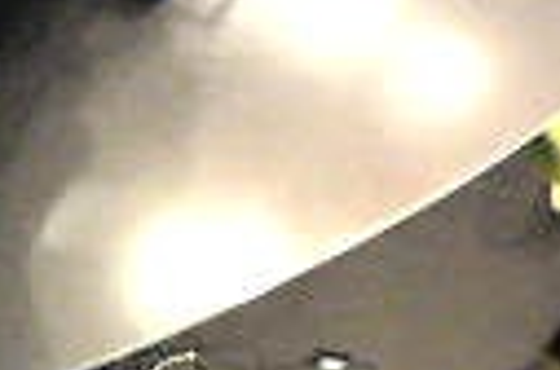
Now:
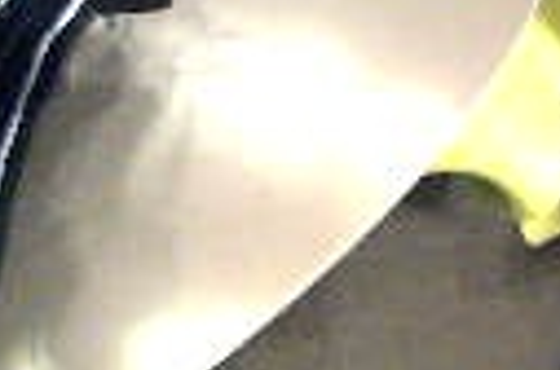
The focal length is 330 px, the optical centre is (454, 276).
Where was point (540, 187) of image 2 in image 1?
out of view
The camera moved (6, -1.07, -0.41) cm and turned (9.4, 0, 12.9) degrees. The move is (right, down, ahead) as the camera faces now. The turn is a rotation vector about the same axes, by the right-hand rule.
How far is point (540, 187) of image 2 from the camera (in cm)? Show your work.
Same point in image 1: out of view, so can't triangulate
Depth by eye ≈ 81.2 cm
